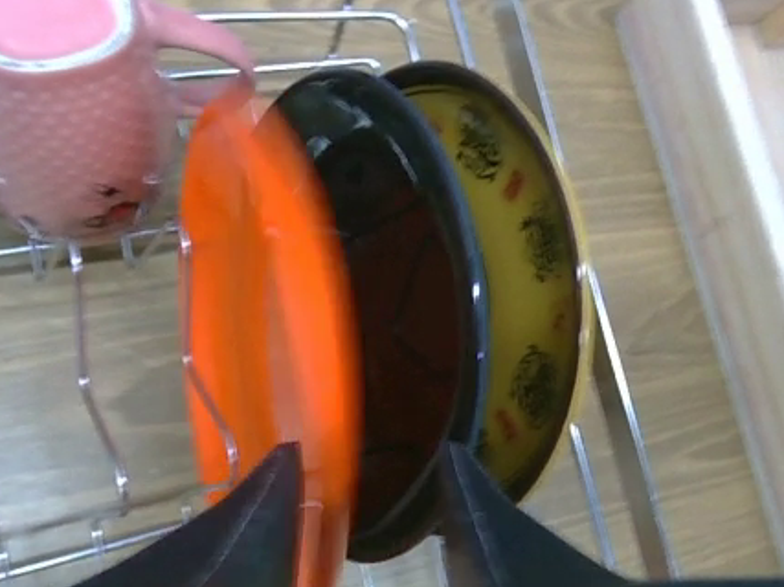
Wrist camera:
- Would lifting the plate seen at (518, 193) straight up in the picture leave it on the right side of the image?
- Yes
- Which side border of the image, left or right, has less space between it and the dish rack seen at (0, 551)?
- Left
